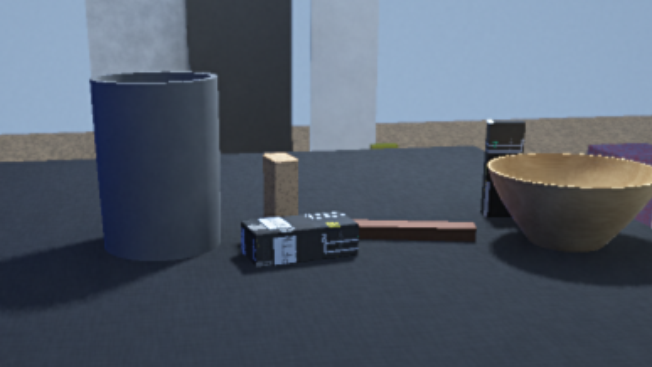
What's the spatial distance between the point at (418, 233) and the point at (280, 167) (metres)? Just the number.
0.125

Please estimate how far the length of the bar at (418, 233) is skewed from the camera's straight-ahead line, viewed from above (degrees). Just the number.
87

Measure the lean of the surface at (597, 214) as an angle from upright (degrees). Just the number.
30

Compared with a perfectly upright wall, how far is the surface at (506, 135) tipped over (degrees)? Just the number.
0

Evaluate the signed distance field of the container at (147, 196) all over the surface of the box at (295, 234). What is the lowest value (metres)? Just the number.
0.024

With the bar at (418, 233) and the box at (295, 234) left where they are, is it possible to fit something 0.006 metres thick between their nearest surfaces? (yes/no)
yes

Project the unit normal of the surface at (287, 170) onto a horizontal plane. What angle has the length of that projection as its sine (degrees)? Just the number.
89

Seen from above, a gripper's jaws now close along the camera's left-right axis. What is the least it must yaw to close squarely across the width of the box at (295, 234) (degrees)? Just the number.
67

